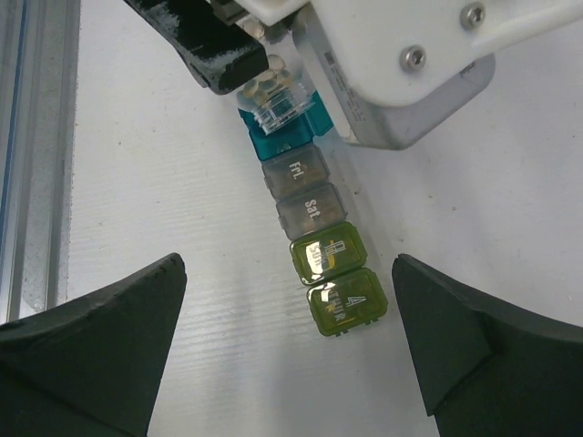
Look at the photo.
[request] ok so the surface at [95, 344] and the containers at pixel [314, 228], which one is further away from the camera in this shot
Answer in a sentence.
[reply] As for the surface at [95, 344] and the containers at pixel [314, 228], the farther away is the containers at pixel [314, 228].
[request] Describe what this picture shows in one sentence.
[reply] A strip of teal, grey and green lidded compartments, some marked with days of the week, lies on a pale surface between two dark gripper fingers, with a white and black robotic device reaching in from above.
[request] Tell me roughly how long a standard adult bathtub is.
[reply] About 1.5 to 1.7 metres
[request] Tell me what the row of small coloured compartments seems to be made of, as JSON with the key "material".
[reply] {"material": "plastic"}
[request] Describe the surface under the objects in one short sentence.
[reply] It is a smooth, pale, whitish surface.
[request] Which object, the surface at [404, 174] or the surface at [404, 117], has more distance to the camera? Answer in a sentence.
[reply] Seen from the camera, of the surface at [404, 174] and the surface at [404, 117] the further one is the surface at [404, 174].
